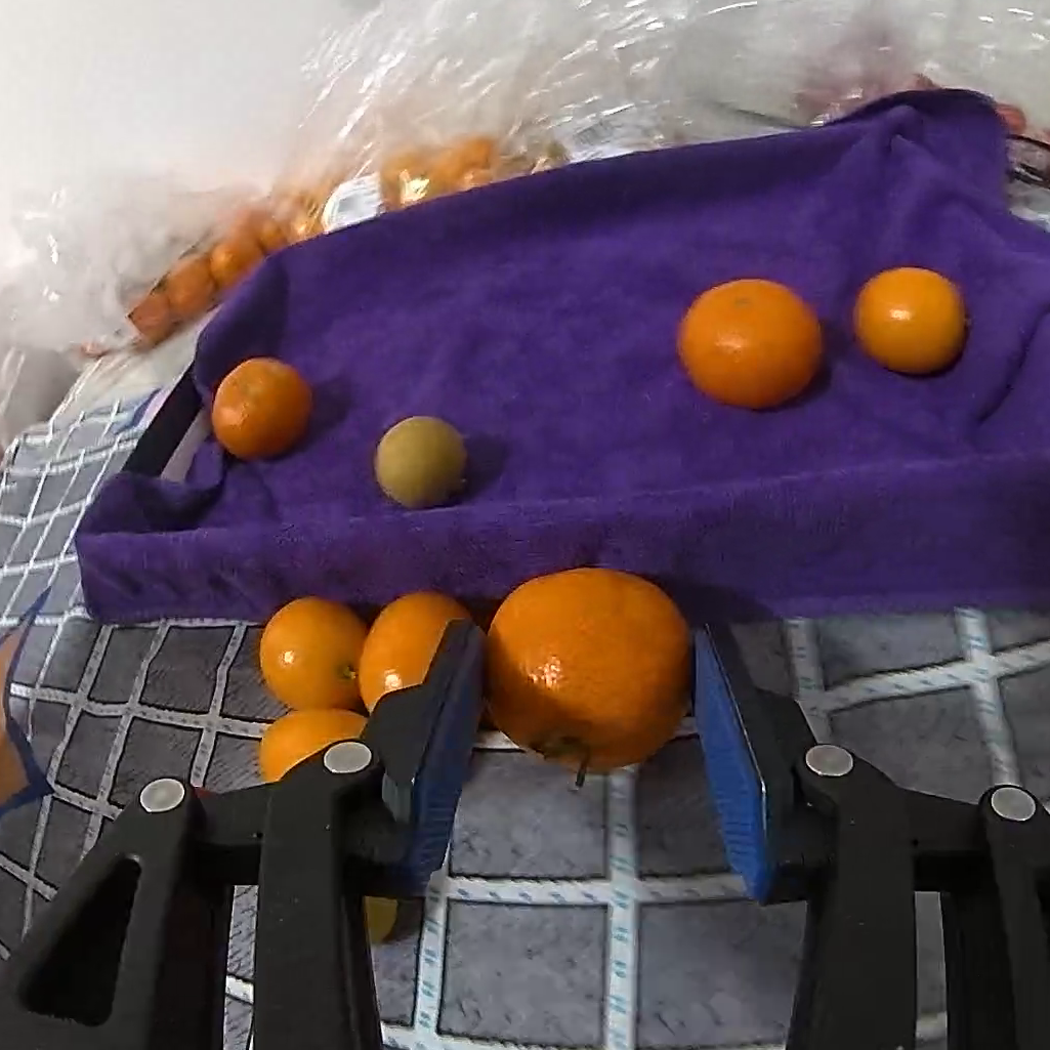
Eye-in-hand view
(1) Is the breadth of the orange seen at (750, 343) smaller than 2 cm?
Solution: no
(2) I'd like the distance from the camera to the orange seen at (750, 343). I need it in cm. Digits only.
Solution: 16.6
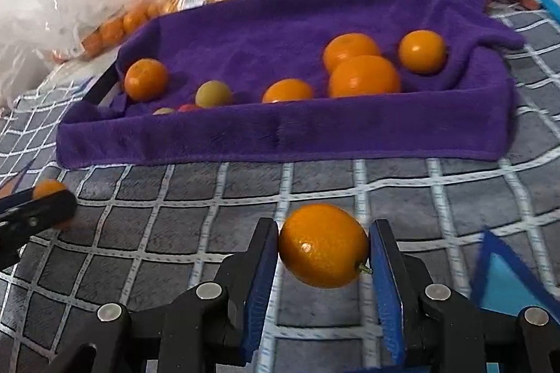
(3) I'd like the distance from the camera to the round orange seen at (321, 243). I need it in cm. Digits only.
Solution: 10.4
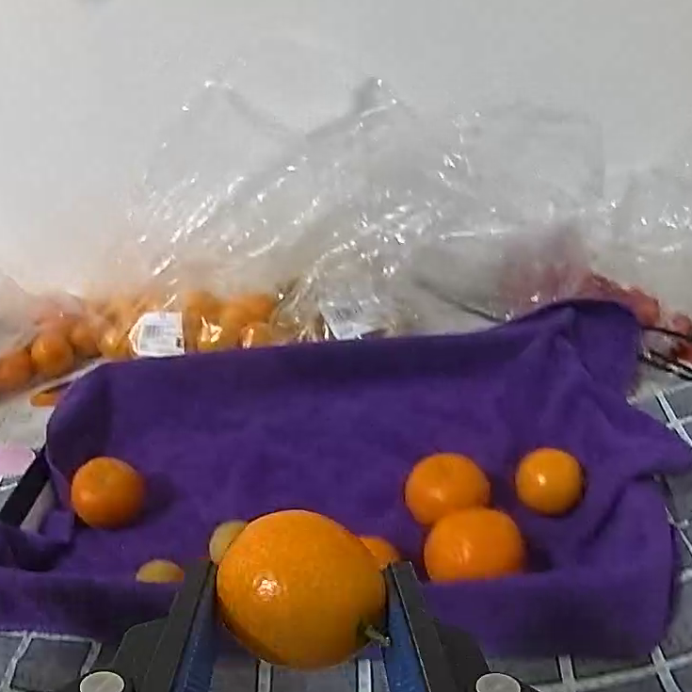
(4) I'd like the distance from the camera to the purple towel seen at (323, 428). I need it in cm. Digits only.
Solution: 35.7
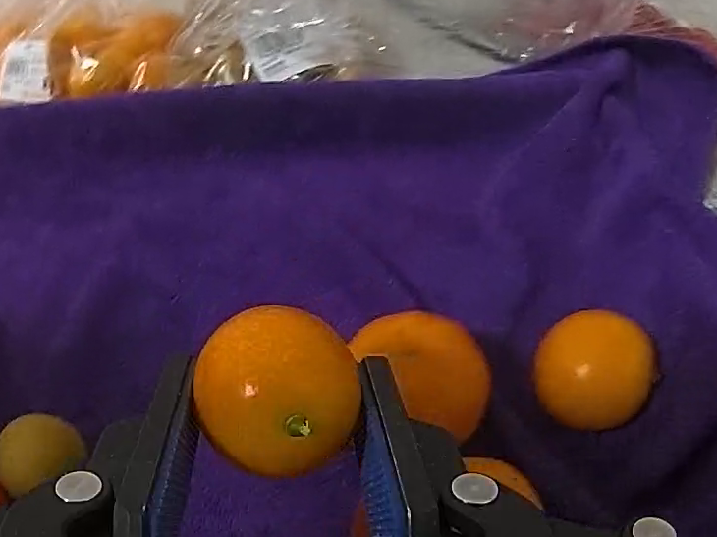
(5) I'd like the distance from the camera to the orange seen at (278, 395). I need it in cm. Digits only.
Solution: 9.8
